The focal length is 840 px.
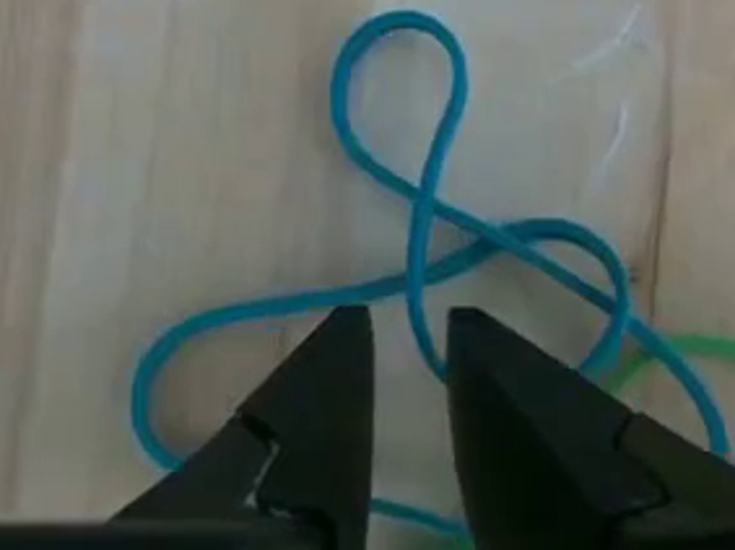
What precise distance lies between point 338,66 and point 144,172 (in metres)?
0.033

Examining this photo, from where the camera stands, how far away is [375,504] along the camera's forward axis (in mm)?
120

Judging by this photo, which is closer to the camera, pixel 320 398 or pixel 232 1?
pixel 320 398

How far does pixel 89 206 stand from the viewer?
0.125m

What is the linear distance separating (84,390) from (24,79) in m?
0.048

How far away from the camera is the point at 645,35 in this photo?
0.410 ft

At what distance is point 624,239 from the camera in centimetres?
12.3

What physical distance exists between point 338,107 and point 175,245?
3.1 cm

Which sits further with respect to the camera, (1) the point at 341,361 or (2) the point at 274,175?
(2) the point at 274,175

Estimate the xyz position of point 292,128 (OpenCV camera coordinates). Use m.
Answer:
(-0.011, -0.022, 0.125)

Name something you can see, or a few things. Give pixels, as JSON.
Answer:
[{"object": "blue band", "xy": [414, 239]}]

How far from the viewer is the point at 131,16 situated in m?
0.126

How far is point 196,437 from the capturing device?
0.403ft

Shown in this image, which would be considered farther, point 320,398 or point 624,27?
point 624,27

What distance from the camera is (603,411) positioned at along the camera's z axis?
0.258 ft

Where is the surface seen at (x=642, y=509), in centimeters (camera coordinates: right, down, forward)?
(2.0, 1.7, 6.3)

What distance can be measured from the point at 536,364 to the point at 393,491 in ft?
0.136

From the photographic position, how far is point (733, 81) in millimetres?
124
